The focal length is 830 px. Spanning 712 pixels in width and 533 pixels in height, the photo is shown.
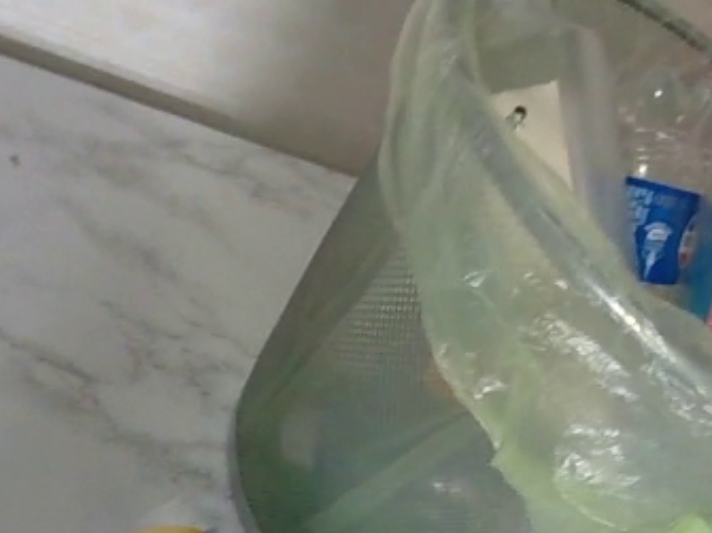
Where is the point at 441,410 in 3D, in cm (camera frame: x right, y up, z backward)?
(3.3, -5.7, -32.1)

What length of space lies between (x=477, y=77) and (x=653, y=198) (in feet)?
0.35

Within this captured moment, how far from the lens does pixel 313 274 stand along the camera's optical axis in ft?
1.39

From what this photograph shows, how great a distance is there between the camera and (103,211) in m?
0.55

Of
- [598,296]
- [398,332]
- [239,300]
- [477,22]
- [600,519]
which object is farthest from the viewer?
[239,300]

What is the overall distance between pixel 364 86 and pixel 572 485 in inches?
17.36

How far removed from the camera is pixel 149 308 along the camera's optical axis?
51.5 centimetres

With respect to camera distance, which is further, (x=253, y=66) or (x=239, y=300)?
(x=253, y=66)

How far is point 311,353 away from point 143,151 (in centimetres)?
26.2

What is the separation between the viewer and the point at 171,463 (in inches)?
17.97

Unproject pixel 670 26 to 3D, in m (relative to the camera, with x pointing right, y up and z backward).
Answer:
(0.165, 0.126, -0.424)

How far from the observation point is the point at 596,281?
23.7 cm

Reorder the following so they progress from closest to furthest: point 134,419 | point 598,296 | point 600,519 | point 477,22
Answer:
1. point 598,296
2. point 600,519
3. point 477,22
4. point 134,419

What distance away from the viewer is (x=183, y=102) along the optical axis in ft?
2.13

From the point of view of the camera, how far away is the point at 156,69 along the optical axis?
63.3cm

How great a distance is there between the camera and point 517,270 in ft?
0.82

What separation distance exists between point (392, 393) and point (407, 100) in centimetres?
11.8

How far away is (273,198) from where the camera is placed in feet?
2.05

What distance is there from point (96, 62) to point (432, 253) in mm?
425

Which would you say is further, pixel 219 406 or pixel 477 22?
pixel 219 406

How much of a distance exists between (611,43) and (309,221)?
27.3 centimetres

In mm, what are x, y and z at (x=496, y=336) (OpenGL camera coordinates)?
(45, -23, -263)
